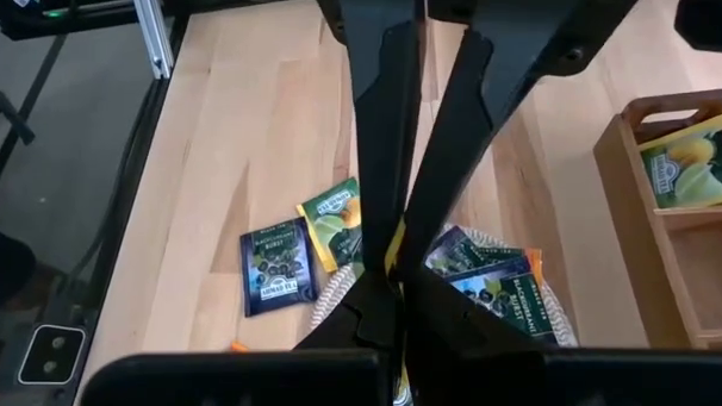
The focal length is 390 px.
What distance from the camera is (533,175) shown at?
33.5 centimetres

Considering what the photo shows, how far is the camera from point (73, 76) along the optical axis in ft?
1.654

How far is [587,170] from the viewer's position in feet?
1.074

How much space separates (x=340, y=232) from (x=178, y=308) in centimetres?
15.8

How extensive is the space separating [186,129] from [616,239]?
1.407 feet

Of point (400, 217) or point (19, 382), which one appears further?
point (19, 382)

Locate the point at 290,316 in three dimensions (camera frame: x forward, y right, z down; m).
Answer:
(0.319, -0.058, 0.093)

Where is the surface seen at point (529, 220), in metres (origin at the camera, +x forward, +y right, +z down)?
(0.319, 0.140, 0.015)

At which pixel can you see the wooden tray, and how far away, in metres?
(642, 177), 0.269 metres

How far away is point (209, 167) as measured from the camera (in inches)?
15.74

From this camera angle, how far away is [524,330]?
0.263 meters

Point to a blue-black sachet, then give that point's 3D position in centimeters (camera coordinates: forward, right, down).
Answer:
(273, 264), at (33.6, -7.6, 5.4)

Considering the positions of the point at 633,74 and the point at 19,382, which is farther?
the point at 633,74

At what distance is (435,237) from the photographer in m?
0.084

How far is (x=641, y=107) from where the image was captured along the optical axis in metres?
0.277

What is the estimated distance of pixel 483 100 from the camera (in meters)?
0.078

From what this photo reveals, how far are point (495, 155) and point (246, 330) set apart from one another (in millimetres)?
265

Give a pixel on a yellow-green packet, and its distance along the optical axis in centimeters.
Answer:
[696,161], 26.8 centimeters

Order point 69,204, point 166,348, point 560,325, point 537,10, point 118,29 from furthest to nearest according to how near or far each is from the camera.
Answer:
point 118,29 → point 69,204 → point 166,348 → point 560,325 → point 537,10

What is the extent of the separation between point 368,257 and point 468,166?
0.100 feet
